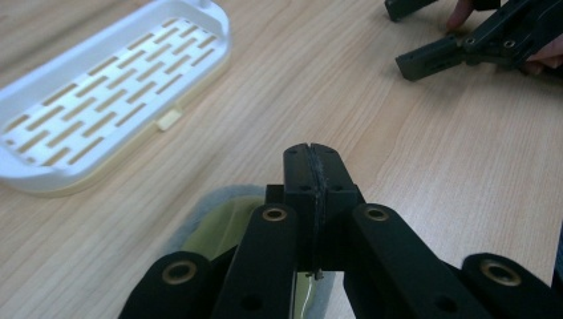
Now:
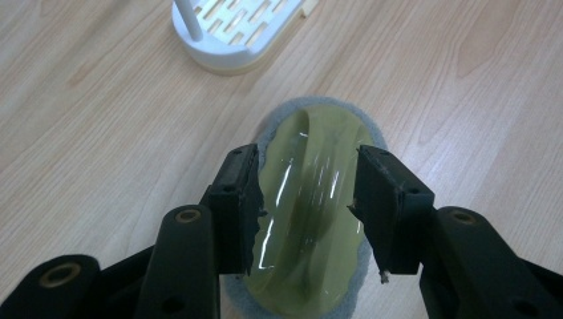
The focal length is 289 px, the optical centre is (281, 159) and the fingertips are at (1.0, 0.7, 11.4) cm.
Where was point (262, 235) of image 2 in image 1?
out of view
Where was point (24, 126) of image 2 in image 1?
out of view
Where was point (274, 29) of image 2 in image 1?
[107, 147]
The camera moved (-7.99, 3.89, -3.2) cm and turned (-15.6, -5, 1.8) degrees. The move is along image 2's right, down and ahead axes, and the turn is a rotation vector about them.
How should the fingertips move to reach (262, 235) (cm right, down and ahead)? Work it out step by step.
In image 1: out of view, so can't triangulate
Depth ≈ 14.5 cm
Right of the camera = (x − centre x) × depth / focal length = (262 − 281) × 14.5 / 289 = -1.0 cm
Down from the camera = (y − centre y) × depth / focal length = (235 − 159) × 14.5 / 289 = 3.8 cm
From the fingertips = (right, down, depth) − fingertips = (-1.0, 3.8, 14.5) − (1.0, 0.7, 11.4) = (-2.0, 3.1, 3.1) cm
Would closing now pinch that exact spot? no
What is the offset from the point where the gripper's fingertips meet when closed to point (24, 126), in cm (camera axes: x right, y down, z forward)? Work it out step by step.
In image 1: out of view, so can't triangulate
Depth ≈ 19.8 cm
Right of the camera ≈ -17.8 cm
Down from the camera ≈ -2.3 cm
From the fingertips = (right, down, depth) − fingertips = (-17.8, -2.3, 19.8) − (1.0, 0.7, 11.4) = (-18.8, -3.0, 8.4) cm
Would closing now pinch that exact spot? no
